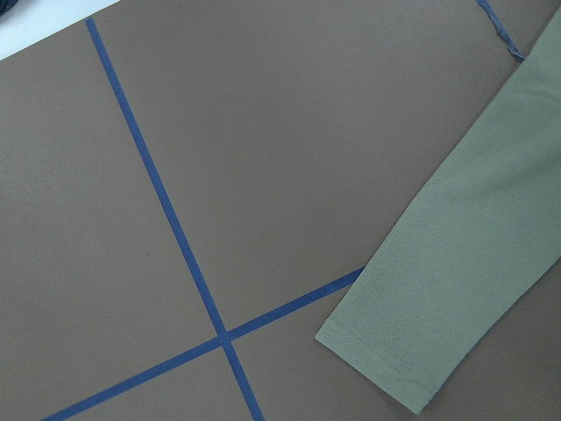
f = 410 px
Operator: How much distance separates the camera from the surface at (392,132)? I need it in cm. Number only.
Robot: 42.6
Operator: Find out if the surface at (256,308) is farther than 30 centimeters from the camera
Write 1 for yes and 0 for no.
Robot: 1
Operator: I want to know how far the surface at (407,384) is from the camera. I need it in cm. Number only.
Robot: 38.8
Operator: What's the camera's distance to the surface at (18,29)? I need it in cm. Number only.
Robot: 52.6
Operator: Based on this photo, what's the distance between the surface at (392,132) and the surface at (407,384)? I need it in cm. Number only.
Robot: 25.1
Operator: How far is the surface at (243,152) from where the picture was taken? I need it in cm. Number only.
Robot: 43.7
Operator: What's the camera depth reading for the surface at (164,153)? I need it in cm. Number only.
Robot: 44.5
Operator: Measure the straight-line distance from the surface at (164,153) to the surface at (243,152). I need it in cm. Number only.
Robot: 8.7
